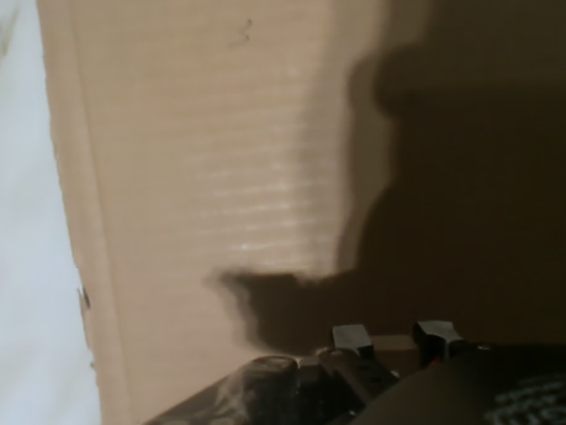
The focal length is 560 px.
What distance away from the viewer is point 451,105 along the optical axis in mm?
224

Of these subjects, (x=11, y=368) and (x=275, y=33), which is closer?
(x=275, y=33)

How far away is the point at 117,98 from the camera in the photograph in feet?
0.753

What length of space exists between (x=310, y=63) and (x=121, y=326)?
0.441ft

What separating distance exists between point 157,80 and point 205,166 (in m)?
0.039

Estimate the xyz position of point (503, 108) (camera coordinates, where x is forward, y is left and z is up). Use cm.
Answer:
(22.3, -8.9, 4.2)

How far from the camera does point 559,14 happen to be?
0.219 meters

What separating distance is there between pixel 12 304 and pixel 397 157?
17.4cm

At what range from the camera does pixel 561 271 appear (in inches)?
8.96

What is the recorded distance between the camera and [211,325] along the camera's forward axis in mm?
236

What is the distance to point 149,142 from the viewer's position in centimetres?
23.1

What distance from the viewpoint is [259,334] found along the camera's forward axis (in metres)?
0.235

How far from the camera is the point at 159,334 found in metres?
0.237

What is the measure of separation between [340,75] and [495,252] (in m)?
0.096

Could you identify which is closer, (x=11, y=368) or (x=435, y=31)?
(x=435, y=31)

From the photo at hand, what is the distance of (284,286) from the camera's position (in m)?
0.233

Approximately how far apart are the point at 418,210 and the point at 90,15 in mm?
154

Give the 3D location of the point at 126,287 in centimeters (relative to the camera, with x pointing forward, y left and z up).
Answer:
(23.6, 6.6, -3.1)

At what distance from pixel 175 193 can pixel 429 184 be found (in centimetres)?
10.4

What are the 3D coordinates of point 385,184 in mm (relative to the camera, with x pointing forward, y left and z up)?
(228, -42, 11)
